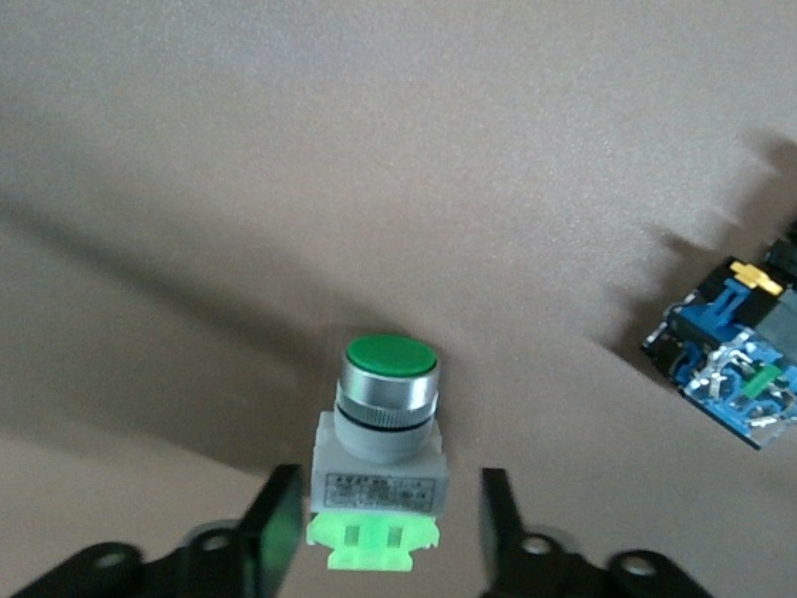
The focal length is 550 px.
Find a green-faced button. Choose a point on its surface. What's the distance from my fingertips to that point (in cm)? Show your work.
Where the fingertips would meet: at (391, 518), depth ≈ 16.4 cm
Green-faced button: at (382, 353), depth ≈ 14.7 cm
Ahead = object depth − fingertip depth = 14.7 − 16.4 = -1.7 cm
Right of the fingertips ≈ -0.1 cm
Down from the fingertips ≈ -5.0 cm
Distance = √(ahead² + right² + down²) = √((-1.7)² + (-0.1)² + (-5.0)²) = 5.3 cm
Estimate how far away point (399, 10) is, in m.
0.131
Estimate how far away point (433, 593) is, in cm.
19.7
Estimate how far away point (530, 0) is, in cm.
13.3
